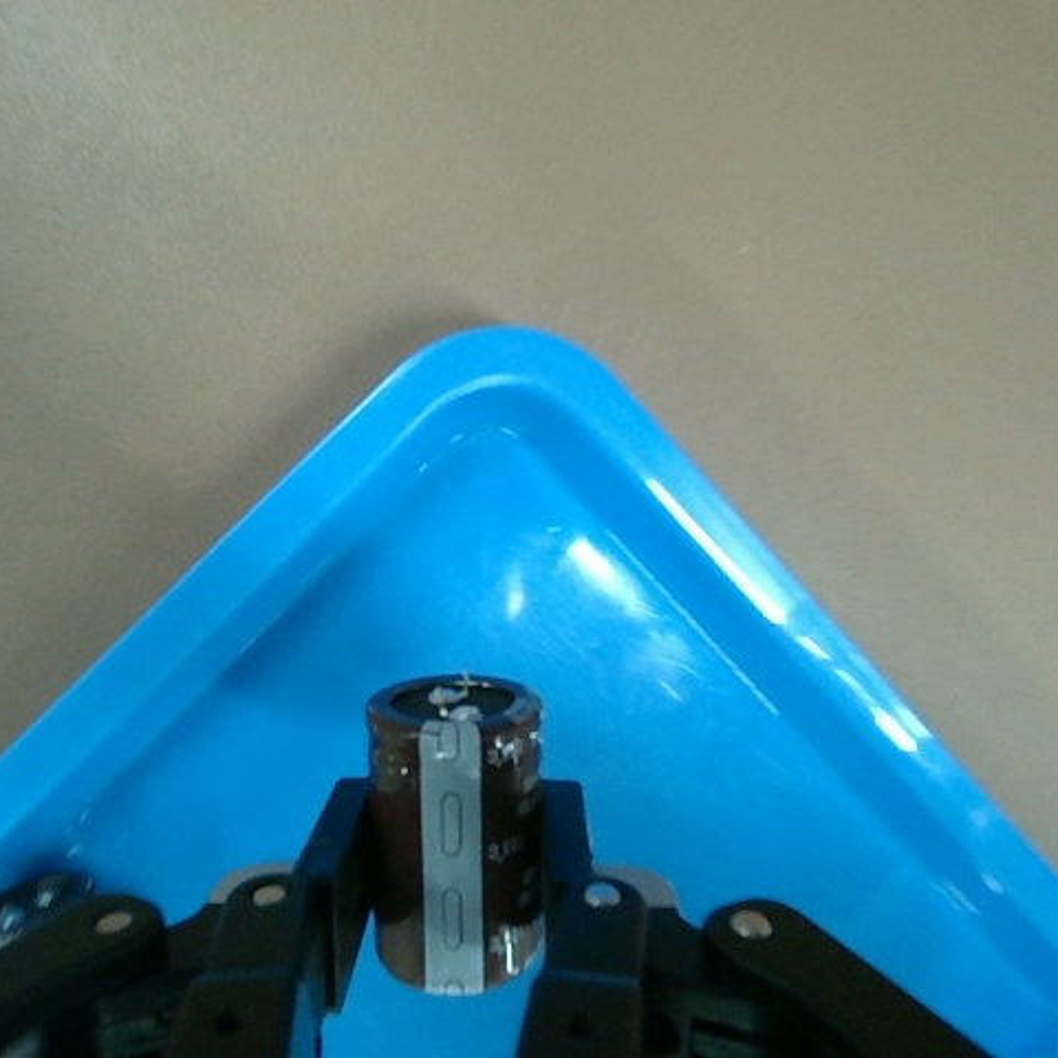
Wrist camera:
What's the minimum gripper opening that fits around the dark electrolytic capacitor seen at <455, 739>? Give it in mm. 26 mm
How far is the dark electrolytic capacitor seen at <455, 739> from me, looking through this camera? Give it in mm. 130 mm
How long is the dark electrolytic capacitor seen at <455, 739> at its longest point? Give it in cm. 5.1 cm
